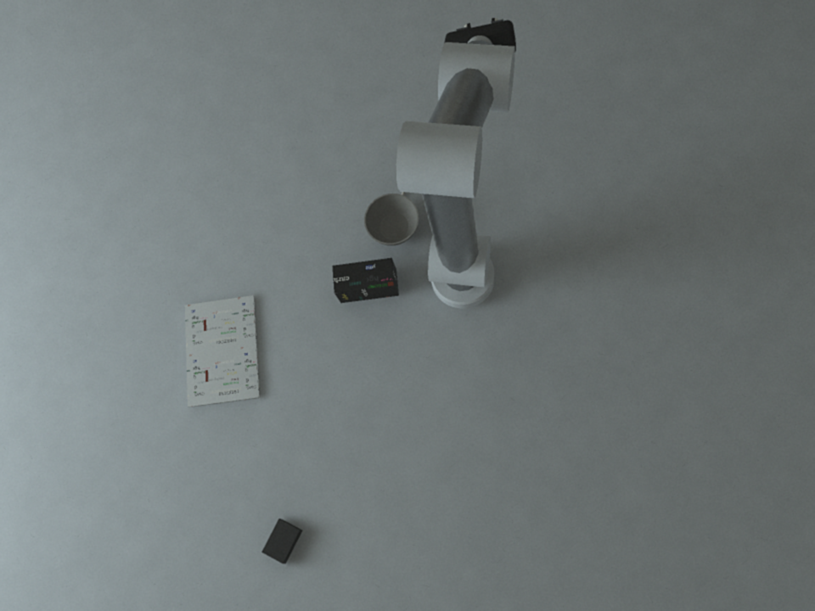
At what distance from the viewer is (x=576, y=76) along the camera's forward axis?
1.877 meters

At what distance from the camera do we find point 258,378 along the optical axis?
5.745 feet

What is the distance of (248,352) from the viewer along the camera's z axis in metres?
1.768

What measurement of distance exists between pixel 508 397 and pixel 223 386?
599 millimetres

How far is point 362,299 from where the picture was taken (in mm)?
1772

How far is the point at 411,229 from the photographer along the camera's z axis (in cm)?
180.1

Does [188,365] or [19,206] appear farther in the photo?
[19,206]

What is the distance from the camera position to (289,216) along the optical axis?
6.103 feet

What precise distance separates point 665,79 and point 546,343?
666 millimetres

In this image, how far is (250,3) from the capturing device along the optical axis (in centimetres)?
204.3

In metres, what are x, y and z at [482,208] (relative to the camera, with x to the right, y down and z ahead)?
(0.164, -0.212, 1.811)

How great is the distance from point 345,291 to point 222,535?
0.551 m

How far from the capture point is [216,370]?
5.789ft

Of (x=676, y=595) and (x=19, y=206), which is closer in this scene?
(x=676, y=595)

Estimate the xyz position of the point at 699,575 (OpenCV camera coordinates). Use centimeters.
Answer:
(54.3, 50.4, 154.4)

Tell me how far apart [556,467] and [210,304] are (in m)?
0.811
